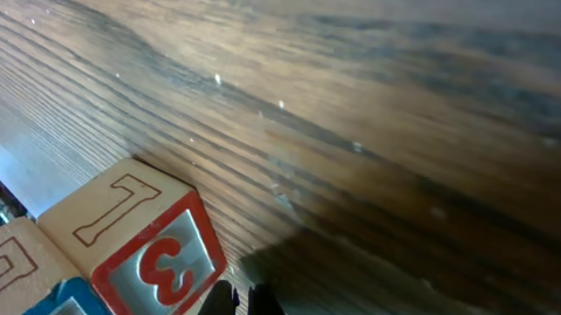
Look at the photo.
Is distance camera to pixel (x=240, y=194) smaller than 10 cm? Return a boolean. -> True
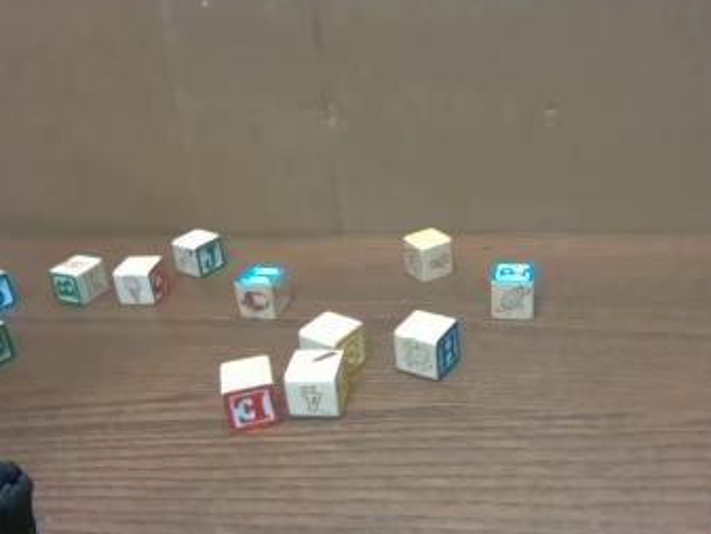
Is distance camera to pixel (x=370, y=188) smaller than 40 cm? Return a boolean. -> False
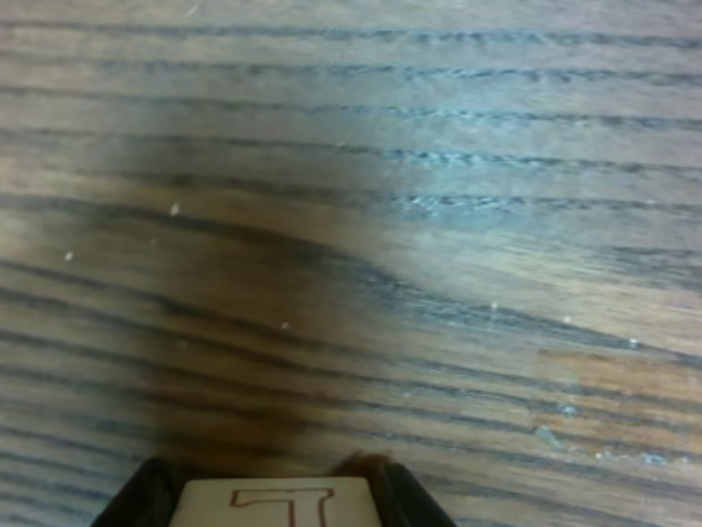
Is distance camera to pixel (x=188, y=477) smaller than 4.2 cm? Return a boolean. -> False
